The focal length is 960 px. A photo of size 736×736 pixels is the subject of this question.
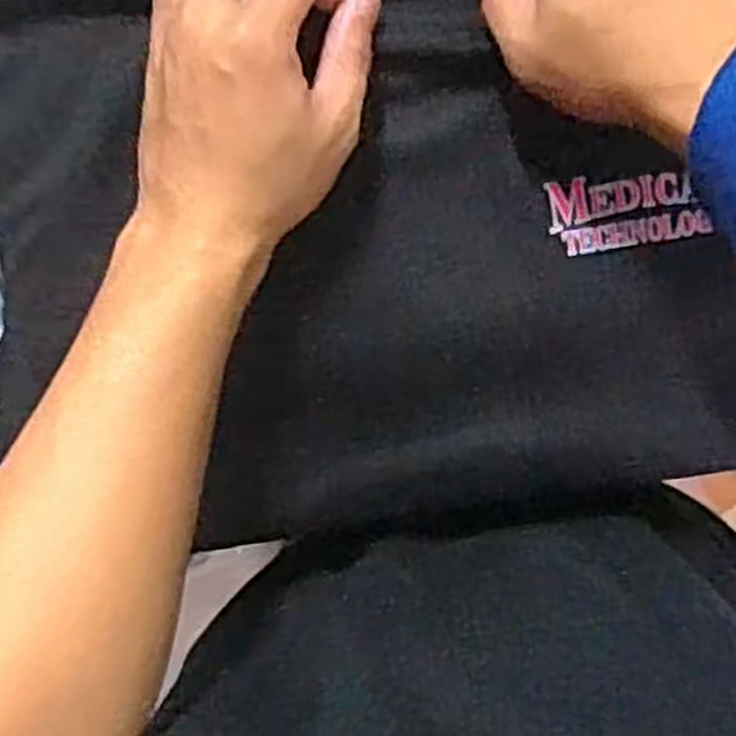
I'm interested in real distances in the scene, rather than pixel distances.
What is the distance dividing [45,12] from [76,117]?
0.04 m

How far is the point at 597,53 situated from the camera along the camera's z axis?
1.173ft

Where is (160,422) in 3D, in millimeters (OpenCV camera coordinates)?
(-74, 20, 351)

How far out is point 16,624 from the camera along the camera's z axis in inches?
12.14

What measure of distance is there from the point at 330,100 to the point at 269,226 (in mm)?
56

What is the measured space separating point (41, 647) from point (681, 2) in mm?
313

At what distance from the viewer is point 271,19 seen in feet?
1.20

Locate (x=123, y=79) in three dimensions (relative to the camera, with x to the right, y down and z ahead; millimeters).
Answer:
(-104, -124, 422)

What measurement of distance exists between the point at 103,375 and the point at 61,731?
0.394 feet

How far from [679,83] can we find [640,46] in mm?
20

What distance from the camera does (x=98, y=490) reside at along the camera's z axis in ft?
1.09

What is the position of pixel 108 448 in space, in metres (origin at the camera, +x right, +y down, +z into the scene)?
(-0.090, 0.028, 0.340)

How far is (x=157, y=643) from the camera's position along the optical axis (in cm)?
34.4

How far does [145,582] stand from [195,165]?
0.510 ft

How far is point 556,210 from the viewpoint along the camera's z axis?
43.3 centimetres

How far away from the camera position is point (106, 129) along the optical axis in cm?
42.6

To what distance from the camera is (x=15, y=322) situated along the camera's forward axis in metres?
0.45

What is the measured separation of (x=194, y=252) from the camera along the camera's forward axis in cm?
36.6
